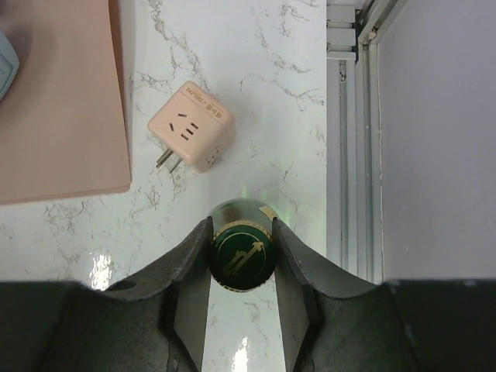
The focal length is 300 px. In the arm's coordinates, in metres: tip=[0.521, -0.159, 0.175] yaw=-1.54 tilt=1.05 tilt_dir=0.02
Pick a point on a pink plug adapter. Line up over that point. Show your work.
Pink plug adapter: at (195, 127)
Going straight down, the gripper lands at: (242, 229)
Error right in the image ≈ -0.038 m
Error up in the image ≈ 0.090 m
Image right, in the arm's axes = (cos(yaw), sin(yaw)) = (cos(-1.54), sin(-1.54)) = (0.031, -1.000)
Image up, in the arm's axes = (-sin(yaw), cos(yaw)) = (1.000, 0.031)
Move = error right * image right + error up * image up = -0.038 * (0.031, -1.000) + 0.090 * (1.000, 0.031) = (0.089, 0.041) m
Goal = tip + move = (0.521, -0.159) + (0.089, 0.041) = (0.610, -0.118) m
Length of the move = sqrt(0.089^2 + 0.041^2) = 0.098 m
Already lined up (within 0.02 m)? 0.098 >= 0.02, so no
